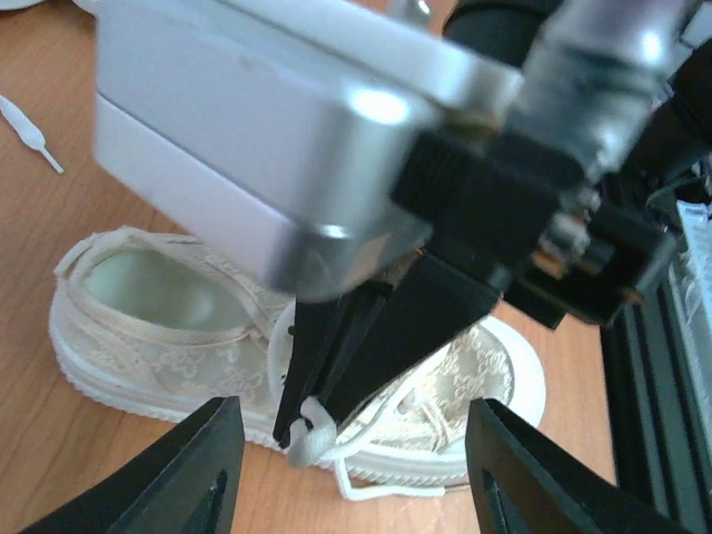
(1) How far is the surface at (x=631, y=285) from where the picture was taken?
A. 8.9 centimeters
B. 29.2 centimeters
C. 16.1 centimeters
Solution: A. 8.9 centimeters
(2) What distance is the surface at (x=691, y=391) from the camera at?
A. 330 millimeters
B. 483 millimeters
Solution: A. 330 millimeters
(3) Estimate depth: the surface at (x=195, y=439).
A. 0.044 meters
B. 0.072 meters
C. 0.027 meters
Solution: B. 0.072 meters
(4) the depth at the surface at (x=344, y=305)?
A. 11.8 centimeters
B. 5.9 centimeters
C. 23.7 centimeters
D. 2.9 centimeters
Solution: A. 11.8 centimeters
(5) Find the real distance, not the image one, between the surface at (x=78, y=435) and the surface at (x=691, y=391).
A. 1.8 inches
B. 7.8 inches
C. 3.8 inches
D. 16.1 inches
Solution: D. 16.1 inches
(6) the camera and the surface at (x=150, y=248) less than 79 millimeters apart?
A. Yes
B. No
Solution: B. No
